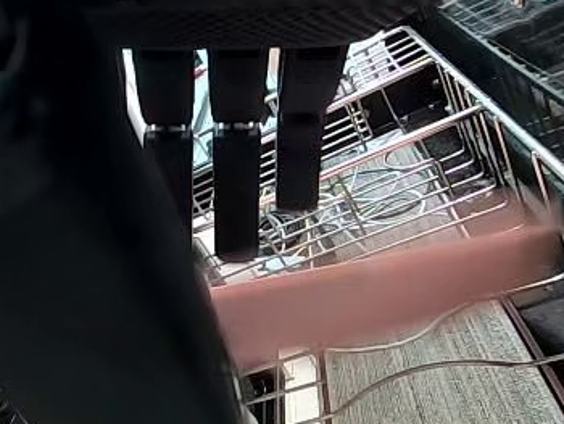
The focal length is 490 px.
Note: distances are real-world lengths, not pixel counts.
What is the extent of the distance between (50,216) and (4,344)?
18 millimetres

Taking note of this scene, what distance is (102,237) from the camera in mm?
53

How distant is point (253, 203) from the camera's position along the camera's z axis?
0.139 meters

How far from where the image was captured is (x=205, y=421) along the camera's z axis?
0.072 m

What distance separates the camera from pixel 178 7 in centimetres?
6.0

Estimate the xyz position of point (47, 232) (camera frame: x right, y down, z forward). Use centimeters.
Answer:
(-2.5, 0.2, 5.0)

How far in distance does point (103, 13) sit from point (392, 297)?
14.7cm

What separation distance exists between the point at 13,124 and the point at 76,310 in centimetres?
2.3

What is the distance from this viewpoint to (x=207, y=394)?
7.1 cm

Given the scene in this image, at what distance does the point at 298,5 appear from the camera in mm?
61

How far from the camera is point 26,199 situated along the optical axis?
4.7cm

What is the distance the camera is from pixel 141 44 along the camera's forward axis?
2.66 inches

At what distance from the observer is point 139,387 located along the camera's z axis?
0.064 m

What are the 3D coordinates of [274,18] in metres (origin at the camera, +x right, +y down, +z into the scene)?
(-0.001, -0.026, 0.064)

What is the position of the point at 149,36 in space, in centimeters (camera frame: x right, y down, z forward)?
(-1.9, -2.6, 6.7)
